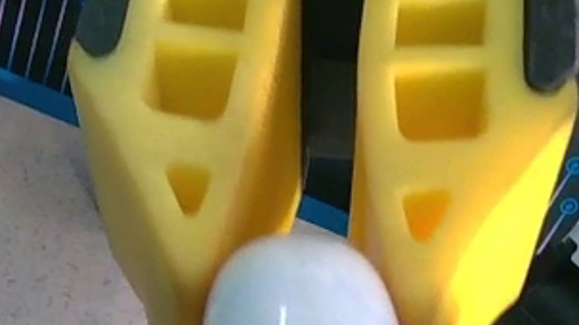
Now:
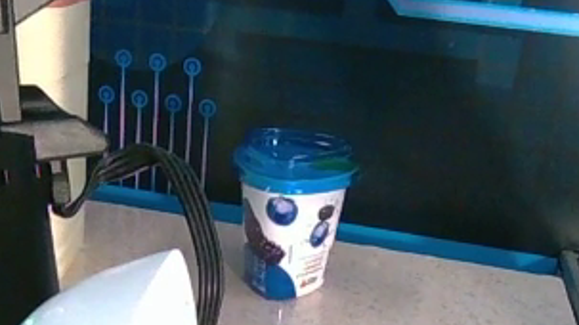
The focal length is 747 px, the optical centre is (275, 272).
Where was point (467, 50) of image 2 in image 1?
hidden
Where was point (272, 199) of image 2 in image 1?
hidden
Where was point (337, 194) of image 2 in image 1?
hidden
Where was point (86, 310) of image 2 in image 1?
moved
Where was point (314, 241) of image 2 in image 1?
hidden
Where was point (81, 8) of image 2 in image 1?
out of view
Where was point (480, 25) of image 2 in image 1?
out of view
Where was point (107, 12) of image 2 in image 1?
out of view
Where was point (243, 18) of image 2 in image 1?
out of view
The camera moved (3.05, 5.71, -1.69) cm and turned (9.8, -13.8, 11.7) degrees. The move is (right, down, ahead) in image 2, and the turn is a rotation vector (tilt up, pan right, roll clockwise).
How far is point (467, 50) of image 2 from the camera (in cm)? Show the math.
Match in image 1: hidden, so can't triangulate
Depth: about 67.0 cm
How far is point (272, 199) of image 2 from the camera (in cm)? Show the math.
Match in image 1: hidden, so can't triangulate
Depth: about 52.3 cm
